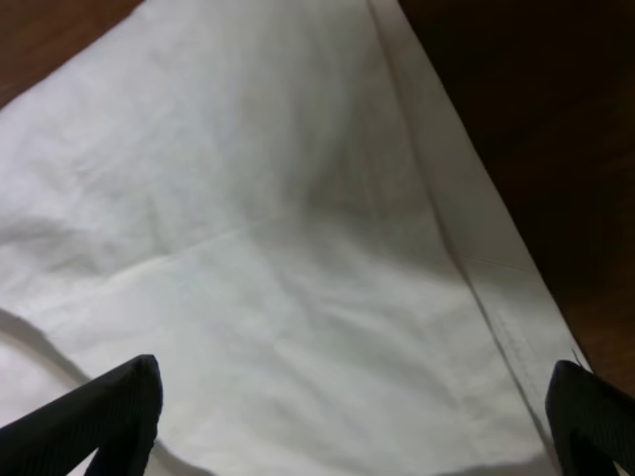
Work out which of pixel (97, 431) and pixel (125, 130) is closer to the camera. pixel (97, 431)
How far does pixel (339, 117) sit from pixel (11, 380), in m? 0.184
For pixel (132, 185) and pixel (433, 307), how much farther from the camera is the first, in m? 0.037
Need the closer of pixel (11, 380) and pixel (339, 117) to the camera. pixel (339, 117)
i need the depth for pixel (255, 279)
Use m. 0.163
